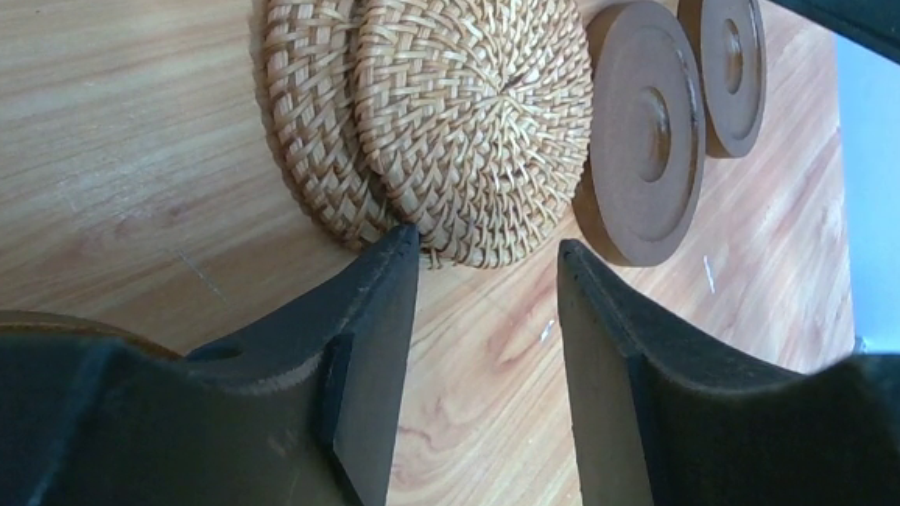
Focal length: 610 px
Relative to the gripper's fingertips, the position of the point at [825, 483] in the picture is lower.
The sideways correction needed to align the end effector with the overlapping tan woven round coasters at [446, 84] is 10 mm left.
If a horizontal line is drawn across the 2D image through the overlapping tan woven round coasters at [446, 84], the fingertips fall below it.
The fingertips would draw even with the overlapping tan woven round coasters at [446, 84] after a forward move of 32 mm.
